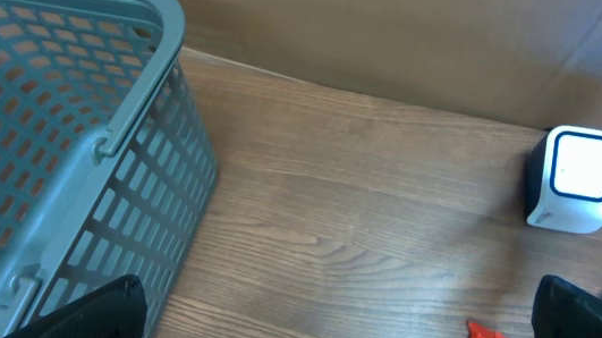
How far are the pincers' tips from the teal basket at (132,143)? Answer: 0.279 m.
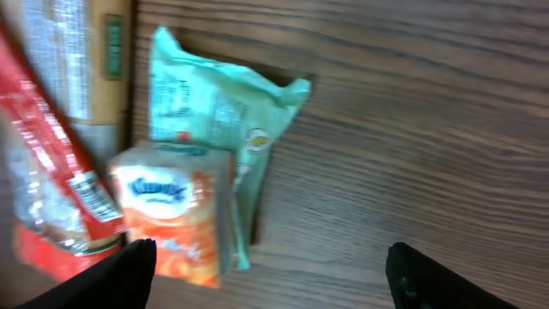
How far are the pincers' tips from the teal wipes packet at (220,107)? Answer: 0.070 m.
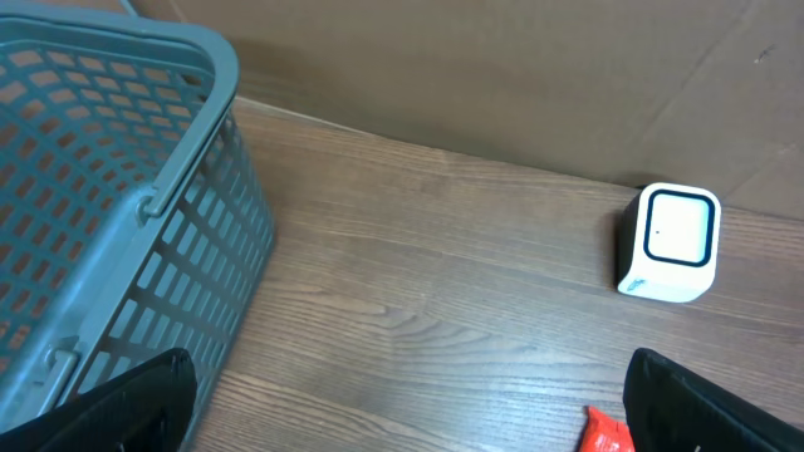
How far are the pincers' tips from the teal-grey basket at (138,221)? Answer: 0.259 m.
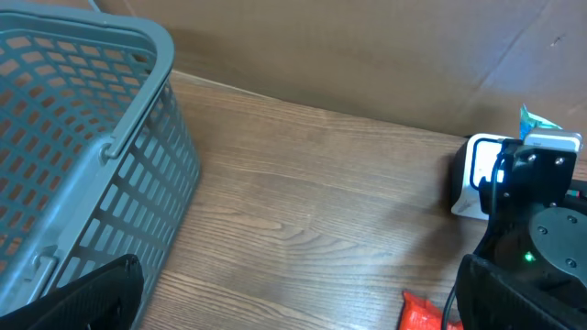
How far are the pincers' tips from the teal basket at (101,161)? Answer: 0.264 m.
